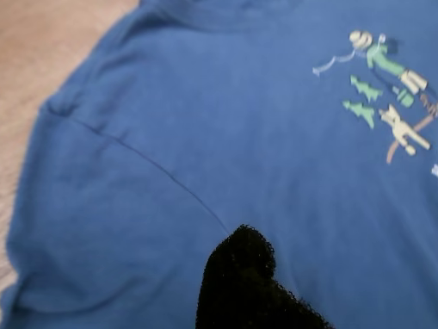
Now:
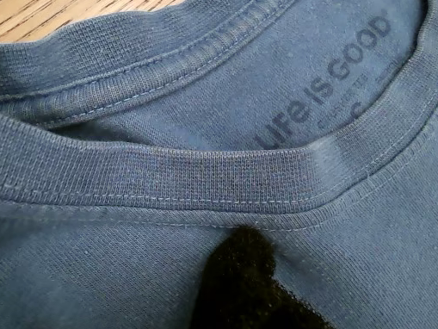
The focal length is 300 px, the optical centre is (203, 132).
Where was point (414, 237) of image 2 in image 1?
[288, 33]
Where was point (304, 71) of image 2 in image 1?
out of view
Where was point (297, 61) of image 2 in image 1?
out of view
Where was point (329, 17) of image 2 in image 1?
out of view
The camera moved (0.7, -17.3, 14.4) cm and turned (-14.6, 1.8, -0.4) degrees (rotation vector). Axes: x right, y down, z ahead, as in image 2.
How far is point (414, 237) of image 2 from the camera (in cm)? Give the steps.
In image 1: (288, 33)
Lens distortion: small
Corrected for the turn = (288, 33) rotated by (14.6, -1.8, 0.4) degrees = (289, -60)
Parallax in y = -60 - 237 = -297 px
Pixels from centre = -60 - 132 = -192 px
Depth = (focal length * move down - pixels from centre * move ahead) / parallax = (300 * (-17.3) - (-192) * 14.4) / (-297) = (-5190 - (-2764.8)) / (-297) = -2425.2 / (-297) = 8.2 cm
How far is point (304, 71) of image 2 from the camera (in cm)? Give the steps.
In image 1: out of view, so can't triangulate
Estimated depth ≈ 9.0 cm
